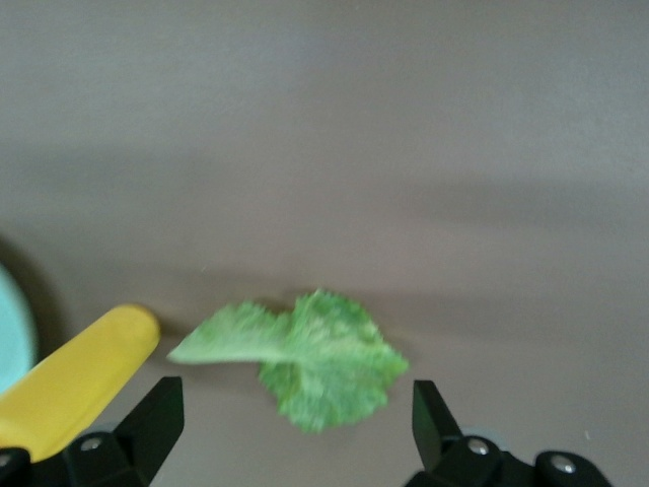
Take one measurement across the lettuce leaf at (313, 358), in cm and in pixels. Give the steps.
Real span ≈ 14.8 cm
Edges: (222, 309), (387, 397)
Span in pixels = sqrt((387 - 222)^2 + (397 - 309)^2) = 187 px
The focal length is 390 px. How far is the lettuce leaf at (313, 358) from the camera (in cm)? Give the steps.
Distance = focal length * real span / span in pixels = 390 * 14.8 / 187 = 30.9 cm
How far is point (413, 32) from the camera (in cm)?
25.1
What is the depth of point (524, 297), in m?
0.29
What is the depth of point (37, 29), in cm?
26.3
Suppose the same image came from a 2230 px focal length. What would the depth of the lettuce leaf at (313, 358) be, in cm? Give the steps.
Distance = focal length * real span / span in pixels = 2230 * 14.8 / 187 = 176.5 cm
